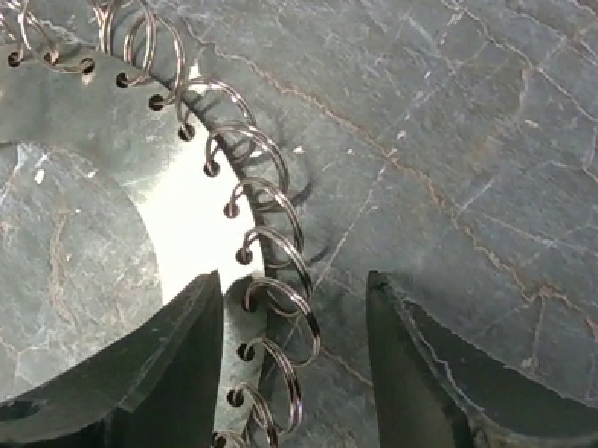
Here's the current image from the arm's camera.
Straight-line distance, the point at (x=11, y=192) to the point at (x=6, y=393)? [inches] Roughly 2.1 in
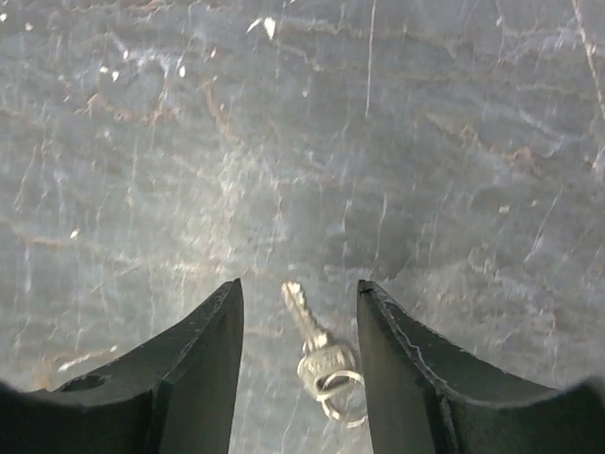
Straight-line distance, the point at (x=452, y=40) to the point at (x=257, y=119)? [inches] Roughly 3.3 in
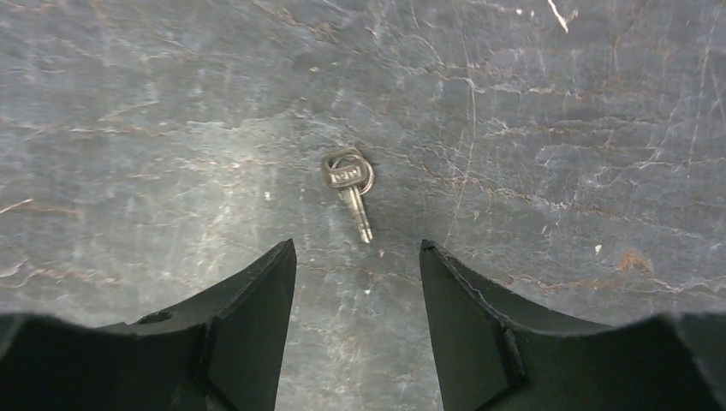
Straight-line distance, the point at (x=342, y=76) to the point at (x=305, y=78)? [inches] Roughly 0.8 in
